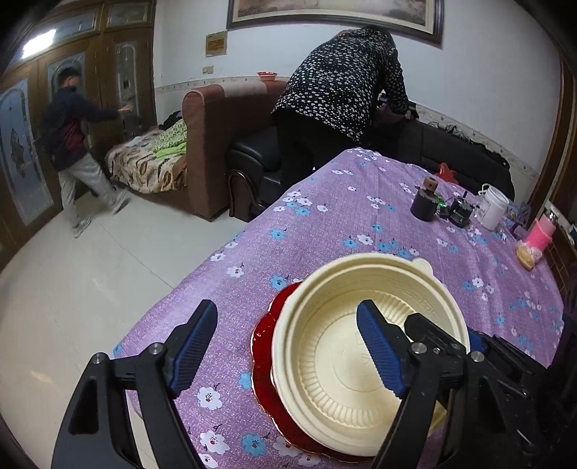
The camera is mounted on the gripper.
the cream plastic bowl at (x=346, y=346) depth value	7 in
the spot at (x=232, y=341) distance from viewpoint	8 in
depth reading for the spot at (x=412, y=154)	49 in
